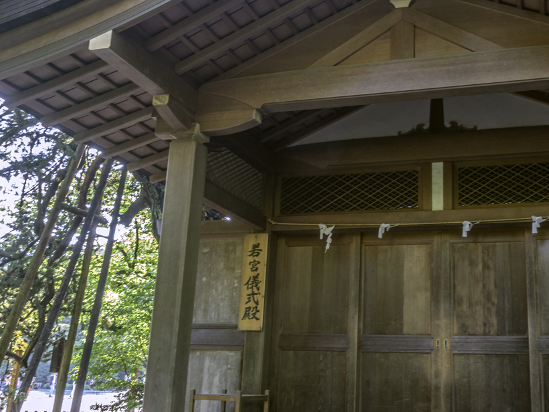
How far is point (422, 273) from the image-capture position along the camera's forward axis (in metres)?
5.94

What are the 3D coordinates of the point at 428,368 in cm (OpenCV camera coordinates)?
(150, 158, 571)

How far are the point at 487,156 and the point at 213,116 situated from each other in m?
2.71

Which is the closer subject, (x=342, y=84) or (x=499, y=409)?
(x=342, y=84)

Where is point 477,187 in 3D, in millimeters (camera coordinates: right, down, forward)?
(2005, -182, 5718)

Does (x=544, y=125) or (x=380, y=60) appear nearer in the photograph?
(x=380, y=60)

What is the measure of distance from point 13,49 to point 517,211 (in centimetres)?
441

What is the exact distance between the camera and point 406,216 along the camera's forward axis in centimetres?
586

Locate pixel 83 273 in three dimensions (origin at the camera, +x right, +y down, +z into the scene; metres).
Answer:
(-3.59, 1.28, 12.03)

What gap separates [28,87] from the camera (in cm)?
488

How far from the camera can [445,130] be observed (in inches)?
233

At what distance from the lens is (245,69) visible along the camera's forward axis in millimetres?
4980

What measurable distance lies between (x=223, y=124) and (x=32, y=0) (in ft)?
5.15

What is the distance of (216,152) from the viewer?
5.82 metres

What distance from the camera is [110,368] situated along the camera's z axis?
13.8 meters

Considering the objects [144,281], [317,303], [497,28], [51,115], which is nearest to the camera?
[497,28]

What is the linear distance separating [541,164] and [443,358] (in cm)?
212

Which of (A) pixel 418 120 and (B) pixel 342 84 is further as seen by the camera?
(A) pixel 418 120

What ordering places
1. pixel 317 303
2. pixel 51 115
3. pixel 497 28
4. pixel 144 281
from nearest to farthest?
pixel 497 28 < pixel 51 115 < pixel 317 303 < pixel 144 281

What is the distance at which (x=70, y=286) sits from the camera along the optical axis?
14459 mm

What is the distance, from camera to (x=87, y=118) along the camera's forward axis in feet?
17.6

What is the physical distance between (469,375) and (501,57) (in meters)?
3.06

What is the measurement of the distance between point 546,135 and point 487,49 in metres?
1.77
